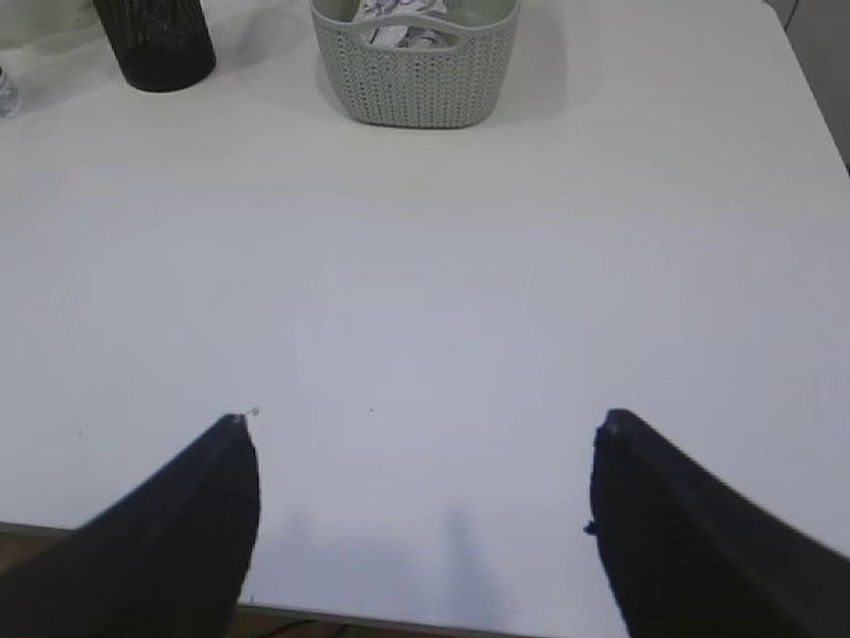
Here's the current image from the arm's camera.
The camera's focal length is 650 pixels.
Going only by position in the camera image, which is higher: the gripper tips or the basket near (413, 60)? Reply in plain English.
The basket near (413, 60) is higher in the camera image.
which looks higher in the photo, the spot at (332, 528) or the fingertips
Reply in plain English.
In the photo, the fingertips appear higher than the spot at (332, 528).
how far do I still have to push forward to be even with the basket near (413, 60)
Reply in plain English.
I'd say 39.0 cm.
